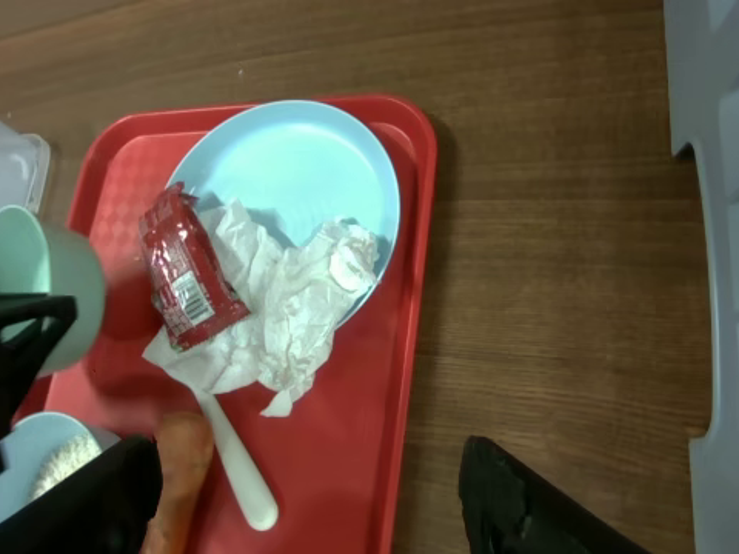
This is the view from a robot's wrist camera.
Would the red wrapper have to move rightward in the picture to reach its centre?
yes
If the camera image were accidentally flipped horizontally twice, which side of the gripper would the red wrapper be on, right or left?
left
